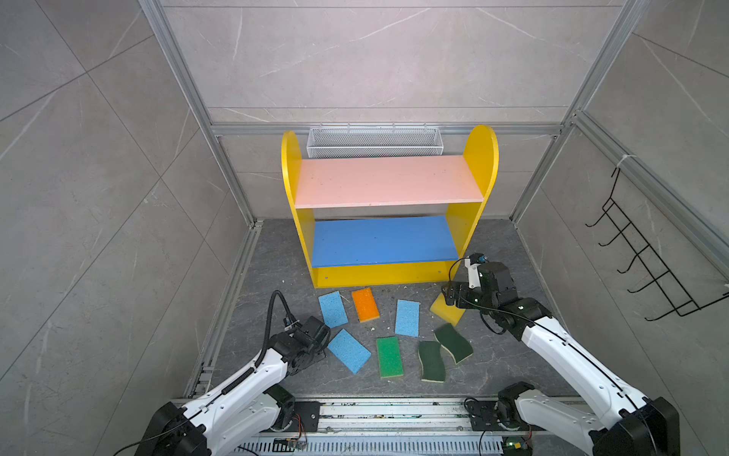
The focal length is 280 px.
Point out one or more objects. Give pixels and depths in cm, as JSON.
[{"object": "orange sponge", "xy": [367, 308], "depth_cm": 94.4}, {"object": "bright green sponge", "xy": [390, 362], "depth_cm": 82.7}]
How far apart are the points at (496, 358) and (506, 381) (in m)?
0.065
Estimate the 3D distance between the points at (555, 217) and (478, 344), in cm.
55.0
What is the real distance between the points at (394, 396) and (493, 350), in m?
0.338
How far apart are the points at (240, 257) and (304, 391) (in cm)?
62.3
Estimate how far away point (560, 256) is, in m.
1.000
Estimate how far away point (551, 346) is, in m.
0.496
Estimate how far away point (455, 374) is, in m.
0.824
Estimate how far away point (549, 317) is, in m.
0.543
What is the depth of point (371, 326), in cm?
91.6
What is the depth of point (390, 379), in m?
0.815
